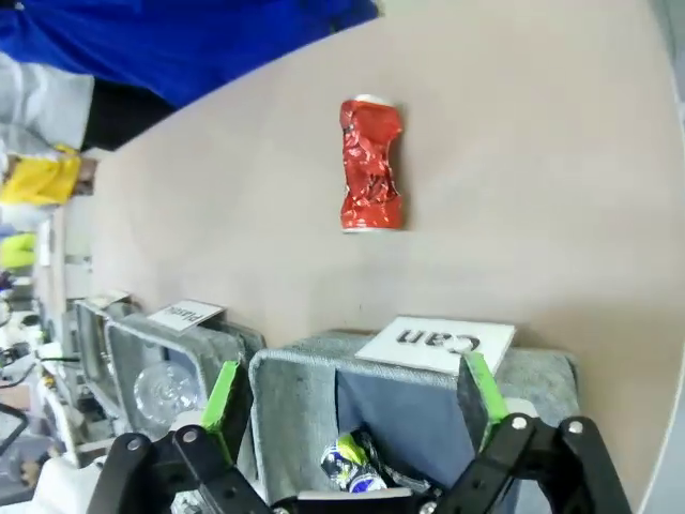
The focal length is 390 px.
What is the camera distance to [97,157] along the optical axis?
2199 mm

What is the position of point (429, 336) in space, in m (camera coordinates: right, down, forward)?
(0.070, 0.057, 0.303)

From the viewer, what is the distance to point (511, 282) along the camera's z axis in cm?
29.6

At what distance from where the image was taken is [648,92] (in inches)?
8.42

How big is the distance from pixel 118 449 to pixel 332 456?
291 mm

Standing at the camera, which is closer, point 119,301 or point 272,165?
point 272,165

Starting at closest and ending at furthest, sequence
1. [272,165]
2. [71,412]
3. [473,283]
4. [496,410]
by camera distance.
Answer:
1. [496,410]
2. [473,283]
3. [272,165]
4. [71,412]

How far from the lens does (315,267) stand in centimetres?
42.3

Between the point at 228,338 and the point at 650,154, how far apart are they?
0.470 metres

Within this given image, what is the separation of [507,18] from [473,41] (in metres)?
0.040

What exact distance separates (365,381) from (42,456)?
308.2 centimetres

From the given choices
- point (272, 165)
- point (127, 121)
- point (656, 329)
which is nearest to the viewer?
point (656, 329)

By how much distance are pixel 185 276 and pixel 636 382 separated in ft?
1.987

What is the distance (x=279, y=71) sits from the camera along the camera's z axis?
1.487ft

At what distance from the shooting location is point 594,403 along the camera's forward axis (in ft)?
0.821

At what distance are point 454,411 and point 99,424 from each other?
8.294 feet

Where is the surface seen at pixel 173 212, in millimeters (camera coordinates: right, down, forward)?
(-286, -89, 615)

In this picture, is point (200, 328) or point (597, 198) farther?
point (200, 328)

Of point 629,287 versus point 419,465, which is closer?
point 629,287

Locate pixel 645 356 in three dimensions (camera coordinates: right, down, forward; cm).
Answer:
(23.0, 6.9, 22.6)

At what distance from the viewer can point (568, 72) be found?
9.97 inches

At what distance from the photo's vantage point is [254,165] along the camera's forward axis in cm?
48.3

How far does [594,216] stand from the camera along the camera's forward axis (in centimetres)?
25.2
